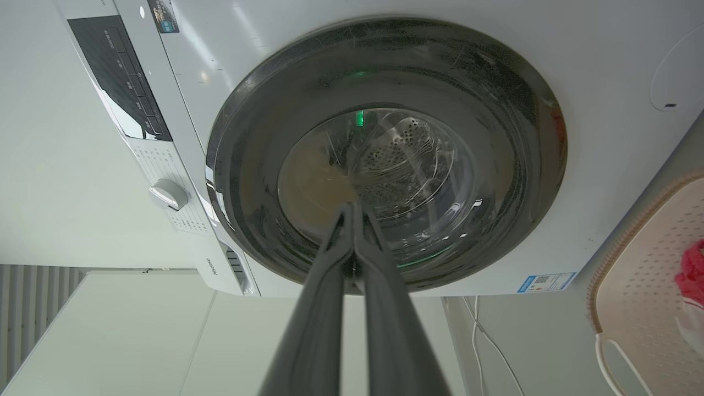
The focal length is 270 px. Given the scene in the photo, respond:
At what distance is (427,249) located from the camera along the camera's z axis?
1.684 feet

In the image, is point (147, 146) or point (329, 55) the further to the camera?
point (147, 146)

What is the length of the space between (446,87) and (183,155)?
38.9cm

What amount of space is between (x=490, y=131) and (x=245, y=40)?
0.307 m

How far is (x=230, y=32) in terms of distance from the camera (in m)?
0.294

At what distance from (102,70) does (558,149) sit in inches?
24.35

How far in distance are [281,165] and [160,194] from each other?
0.242 meters

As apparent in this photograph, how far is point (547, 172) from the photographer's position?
0.364 meters

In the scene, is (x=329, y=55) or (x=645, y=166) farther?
(x=645, y=166)

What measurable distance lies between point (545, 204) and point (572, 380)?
54.9cm

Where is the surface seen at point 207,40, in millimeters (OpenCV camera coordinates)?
(-165, -177, 309)

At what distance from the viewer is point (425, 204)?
50.6 centimetres

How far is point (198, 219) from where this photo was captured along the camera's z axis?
50.2cm

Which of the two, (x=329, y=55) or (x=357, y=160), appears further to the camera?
(x=357, y=160)

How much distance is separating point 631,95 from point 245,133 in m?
0.501

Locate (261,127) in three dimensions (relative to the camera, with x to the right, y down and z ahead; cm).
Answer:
(-10.6, -8.0, 32.5)

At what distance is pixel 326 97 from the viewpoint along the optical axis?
303 millimetres

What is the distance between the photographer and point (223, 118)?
32.2cm

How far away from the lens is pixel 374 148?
423 mm

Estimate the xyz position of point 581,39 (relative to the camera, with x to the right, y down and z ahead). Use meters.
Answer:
(0.266, -0.178, 0.301)

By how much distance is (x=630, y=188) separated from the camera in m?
0.441
